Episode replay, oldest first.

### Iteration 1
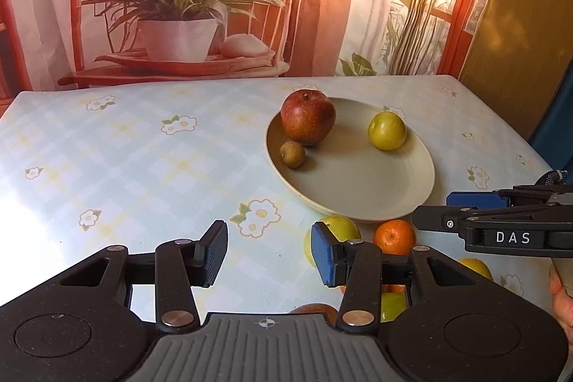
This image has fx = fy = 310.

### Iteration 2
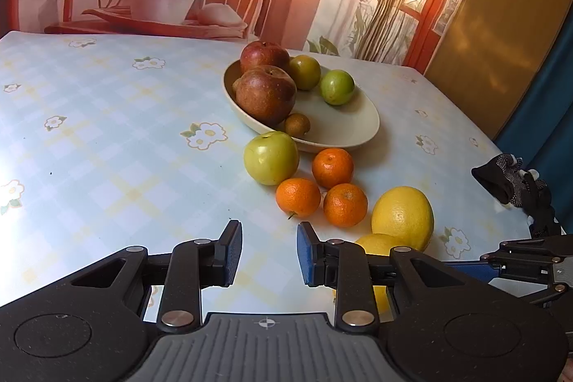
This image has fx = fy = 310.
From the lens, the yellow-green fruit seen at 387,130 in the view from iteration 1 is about 341 millimetres away.
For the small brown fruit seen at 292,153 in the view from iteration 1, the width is 26 millimetres.
